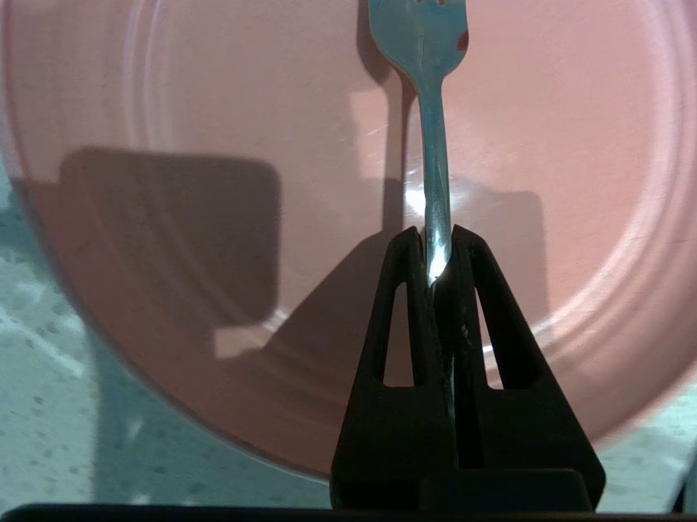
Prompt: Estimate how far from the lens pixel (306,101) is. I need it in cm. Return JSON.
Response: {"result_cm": 12.9}

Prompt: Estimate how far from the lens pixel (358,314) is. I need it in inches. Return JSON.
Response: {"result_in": 5.4}

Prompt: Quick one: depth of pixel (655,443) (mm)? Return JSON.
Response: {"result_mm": 148}

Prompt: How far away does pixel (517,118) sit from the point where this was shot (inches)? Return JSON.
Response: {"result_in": 5.3}

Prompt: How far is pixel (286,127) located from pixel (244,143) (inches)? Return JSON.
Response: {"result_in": 0.5}

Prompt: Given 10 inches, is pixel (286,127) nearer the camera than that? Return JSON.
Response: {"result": true}

